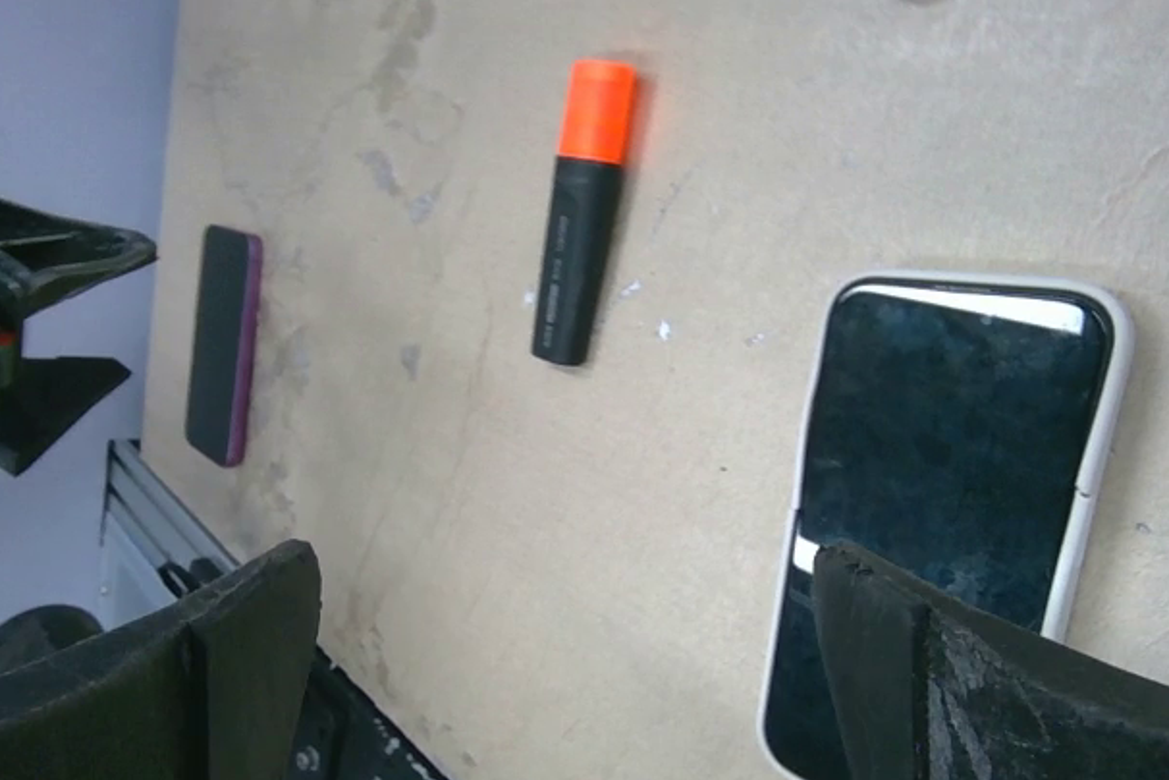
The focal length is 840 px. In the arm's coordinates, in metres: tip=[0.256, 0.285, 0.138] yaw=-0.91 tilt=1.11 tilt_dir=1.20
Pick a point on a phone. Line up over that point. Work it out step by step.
Phone: at (948, 477)
Where the gripper would land: (869, 520)
Gap right in the picture ≈ 0.021 m
Gap up in the picture ≈ 0.011 m
Picture right, in the arm's axes = (cos(yaw), sin(yaw)) = (cos(-0.91), sin(-0.91)) = (0.614, -0.790)
Picture up, in the arm's axes = (-sin(yaw), cos(yaw)) = (0.790, 0.614)
Move = gap right × picture right + gap up × picture up = 0.021 × (0.614, -0.790) + 0.011 × (0.790, 0.614) = (0.022, -0.010) m
Target = tip + move = (0.256, 0.285) + (0.022, -0.010) = (0.278, 0.275) m
Distance to move = √(0.022² + (-0.010)²) = 0.024 m
Lined up to begin with (within 0.02 m)? 0.024 ≥ 0.02, so no
